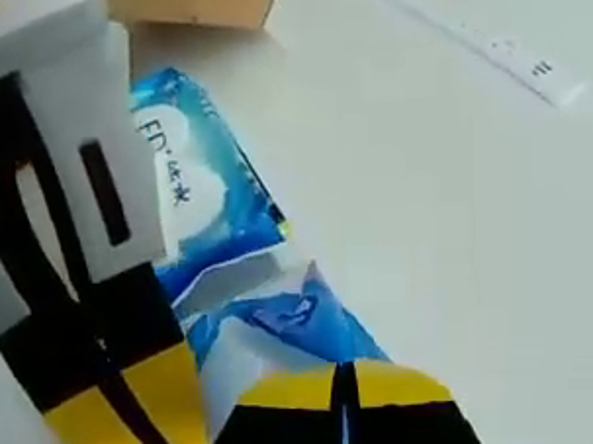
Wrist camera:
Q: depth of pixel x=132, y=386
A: 9.3 cm
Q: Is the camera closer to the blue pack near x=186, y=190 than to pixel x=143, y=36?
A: Yes
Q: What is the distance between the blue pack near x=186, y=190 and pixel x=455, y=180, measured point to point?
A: 16.7 cm
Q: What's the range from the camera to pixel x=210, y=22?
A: 31.6 cm
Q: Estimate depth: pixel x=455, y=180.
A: 25.2 cm
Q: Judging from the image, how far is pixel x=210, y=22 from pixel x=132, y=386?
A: 30.8 cm
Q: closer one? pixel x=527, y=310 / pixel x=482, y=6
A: Pixel x=527, y=310
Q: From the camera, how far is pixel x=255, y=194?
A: 22.4 cm
